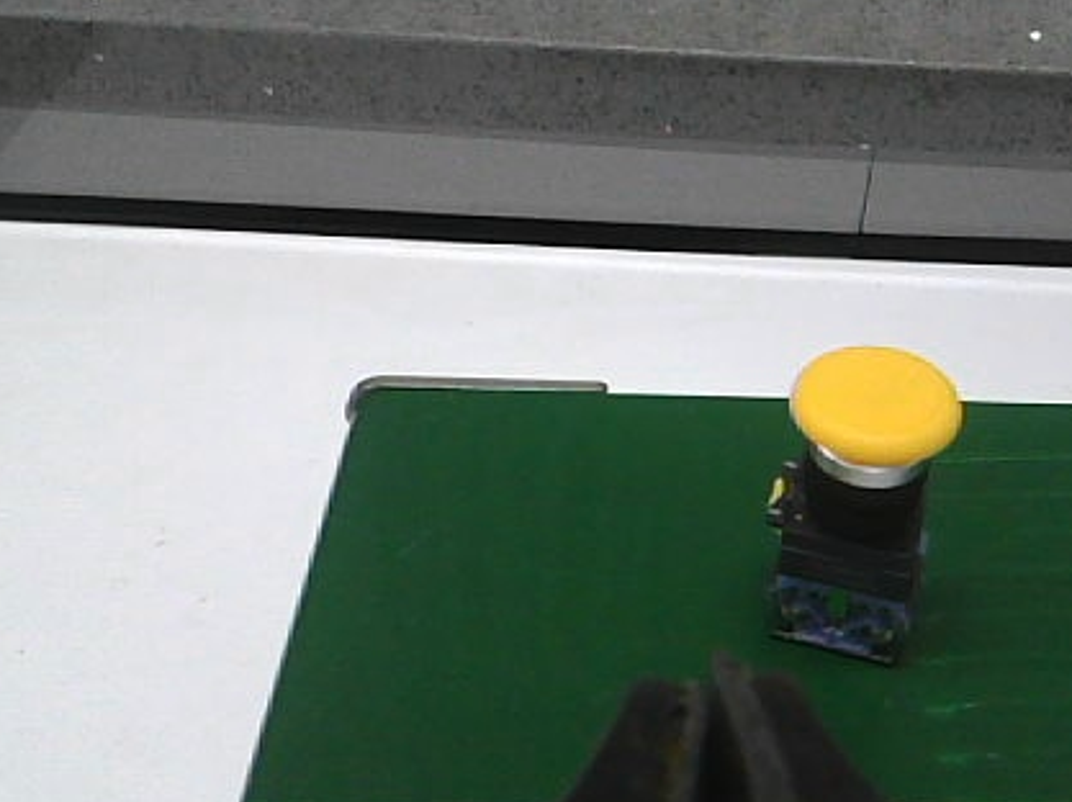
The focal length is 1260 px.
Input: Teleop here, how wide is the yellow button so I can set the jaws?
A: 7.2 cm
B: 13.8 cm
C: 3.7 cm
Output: C
